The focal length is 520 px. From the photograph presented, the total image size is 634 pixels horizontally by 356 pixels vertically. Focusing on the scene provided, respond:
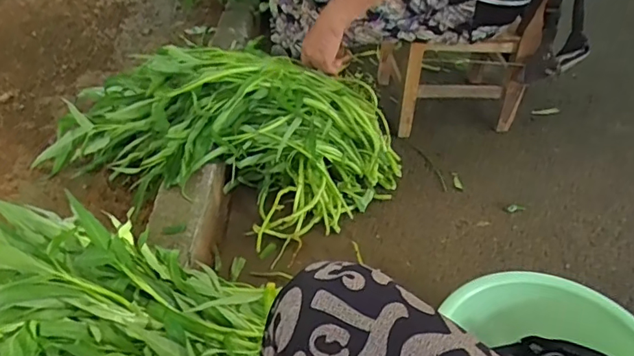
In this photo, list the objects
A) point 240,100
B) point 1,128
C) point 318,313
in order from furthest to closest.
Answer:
point 1,128 → point 240,100 → point 318,313

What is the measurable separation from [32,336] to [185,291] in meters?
0.202

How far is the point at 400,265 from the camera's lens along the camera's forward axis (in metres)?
1.036

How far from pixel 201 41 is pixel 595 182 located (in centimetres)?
120.7

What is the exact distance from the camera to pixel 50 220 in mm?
752

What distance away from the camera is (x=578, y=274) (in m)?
1.043

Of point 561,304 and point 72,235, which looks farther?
point 561,304

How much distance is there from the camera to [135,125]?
1.019 metres

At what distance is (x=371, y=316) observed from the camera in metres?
0.370

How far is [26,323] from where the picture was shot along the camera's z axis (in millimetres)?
611

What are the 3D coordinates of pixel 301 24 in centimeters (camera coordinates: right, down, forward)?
(-3.4, -32.8, 111.6)

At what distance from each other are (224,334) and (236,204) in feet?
1.487

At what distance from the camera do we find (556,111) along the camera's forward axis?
5.044 ft

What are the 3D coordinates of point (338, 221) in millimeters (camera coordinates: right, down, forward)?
(45, 91, 1104)

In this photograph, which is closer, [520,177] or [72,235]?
[72,235]

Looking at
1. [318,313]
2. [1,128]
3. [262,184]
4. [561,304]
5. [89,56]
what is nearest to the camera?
[318,313]

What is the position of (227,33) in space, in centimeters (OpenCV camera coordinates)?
(-25.9, -42.1, 151.3)

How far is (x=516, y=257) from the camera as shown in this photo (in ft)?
3.536

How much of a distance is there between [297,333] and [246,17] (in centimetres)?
141.5

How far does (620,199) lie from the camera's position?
3.873ft

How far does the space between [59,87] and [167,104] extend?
575mm

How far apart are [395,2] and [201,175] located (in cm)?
56.6
